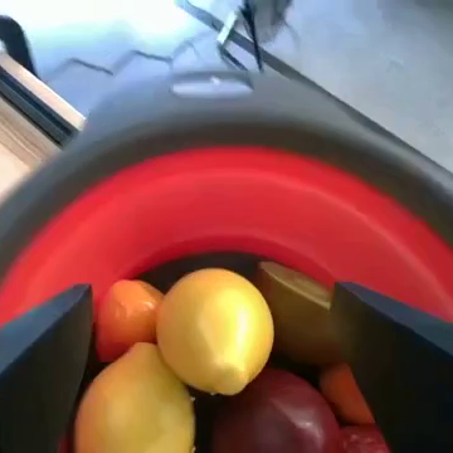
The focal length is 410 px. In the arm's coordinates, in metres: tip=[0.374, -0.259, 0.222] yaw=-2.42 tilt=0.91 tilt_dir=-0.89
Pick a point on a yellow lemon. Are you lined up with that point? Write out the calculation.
Yellow lemon: pixel (214, 330)
Where the gripper would land if lowered straight down: (210, 327)
Error right in the image: about 0.001 m
Error up in the image: about -0.001 m
Image right, in the arm's axes = (cos(yaw), sin(yaw)) = (cos(-2.42), sin(-2.42)) = (-0.751, -0.661)
Image up, in the arm's axes = (-sin(yaw), cos(yaw)) = (0.661, -0.751)
Move = error right * image right + error up * image up = 0.001 * (-0.751, -0.661) + (-0.001) * (0.661, -0.751) = (-0.001, 0.000) m
New position = tip + move = (0.374, -0.259) + (-0.001, 0.000) = (0.373, -0.259) m
Distance to move = sqrt((-0.001)^2 + 0.000^2) = 0.001 m
Lined up (within 0.02 m)? 0.001 < 0.02, so yes
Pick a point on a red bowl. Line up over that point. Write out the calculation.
Red bowl: pixel (147, 220)
Where the gripper would land if lowered straight down: (210, 327)
Error right in the image: about -0.024 m
Error up in the image: about 0.049 m
Image right, in the arm's axes = (cos(yaw), sin(yaw)) = (cos(-2.42), sin(-2.42)) = (-0.751, -0.661)
Image up, in the arm's axes = (-sin(yaw), cos(yaw)) = (0.661, -0.751)
Move = error right * image right + error up * image up = -0.024 * (-0.751, -0.661) + 0.049 * (0.661, -0.751) = (0.050, -0.021) m
New position = tip + move = (0.374, -0.259) + (0.050, -0.021) = (0.424, -0.280) m
Distance to move = sqrt(0.050^2 + (-0.021)^2) = 0.054 m
Lined up before moving (within 0.02 m)? 0.054 >= 0.02, so no
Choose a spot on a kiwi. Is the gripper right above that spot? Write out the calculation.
Kiwi: pixel (300, 308)
Where the gripper would land if lowered straight down: (210, 327)
Error right in the image: about 0.038 m
Error up in the image: about 0.016 m
Image right, in the arm's axes = (cos(yaw), sin(yaw)) = (cos(-2.42), sin(-2.42)) = (-0.751, -0.661)
Image up, in the arm's axes = (-sin(yaw), cos(yaw)) = (0.661, -0.751)
Move = error right * image right + error up * image up = 0.038 * (-0.751, -0.661) + 0.016 * (0.661, -0.751) = (-0.018, -0.037) m
New position = tip + move = (0.374, -0.259) + (-0.018, -0.037) = (0.356, -0.296) m
Distance to move = sqrt((-0.018)^2 + (-0.037)^2) = 0.041 m
Lined up (within 0.02 m)? 0.041 >= 0.02, so no
